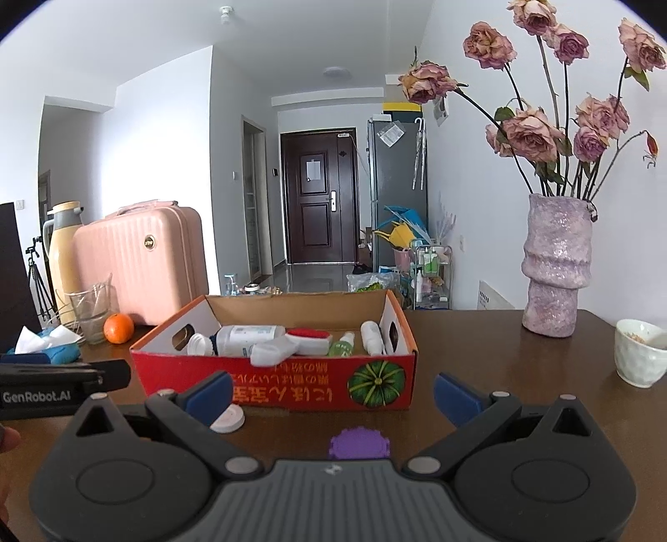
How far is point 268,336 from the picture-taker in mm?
366

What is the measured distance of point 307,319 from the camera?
531 millimetres

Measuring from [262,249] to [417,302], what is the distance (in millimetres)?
2662

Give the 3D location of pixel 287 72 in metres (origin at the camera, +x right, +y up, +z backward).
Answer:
(-0.591, 2.858, -3.086)

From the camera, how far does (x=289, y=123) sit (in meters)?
4.278

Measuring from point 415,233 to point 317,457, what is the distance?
2.407 m

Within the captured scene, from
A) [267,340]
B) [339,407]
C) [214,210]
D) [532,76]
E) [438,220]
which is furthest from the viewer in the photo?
[214,210]

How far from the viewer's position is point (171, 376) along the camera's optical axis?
0.317 m

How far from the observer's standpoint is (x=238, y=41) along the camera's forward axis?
213.7 centimetres

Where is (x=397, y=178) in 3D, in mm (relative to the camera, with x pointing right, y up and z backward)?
(615, 1203, -2835)

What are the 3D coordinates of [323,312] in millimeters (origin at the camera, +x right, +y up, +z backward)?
(-19, -20, -526)

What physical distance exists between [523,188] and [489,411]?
1.139 m

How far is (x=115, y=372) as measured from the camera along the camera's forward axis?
15.2 cm

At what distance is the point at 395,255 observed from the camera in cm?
278.7

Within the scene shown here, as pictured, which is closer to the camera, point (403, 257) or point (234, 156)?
point (403, 257)

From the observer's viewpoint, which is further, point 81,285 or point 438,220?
point 438,220

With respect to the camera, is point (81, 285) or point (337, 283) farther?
point (337, 283)

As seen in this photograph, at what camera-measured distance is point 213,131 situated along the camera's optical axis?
249.7cm

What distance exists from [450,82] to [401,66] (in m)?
3.454

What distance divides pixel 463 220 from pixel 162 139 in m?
2.842

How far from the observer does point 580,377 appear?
0.326m

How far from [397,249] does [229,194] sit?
181.7cm

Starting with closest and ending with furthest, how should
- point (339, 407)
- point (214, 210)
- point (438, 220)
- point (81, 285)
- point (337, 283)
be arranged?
point (339, 407), point (81, 285), point (438, 220), point (214, 210), point (337, 283)
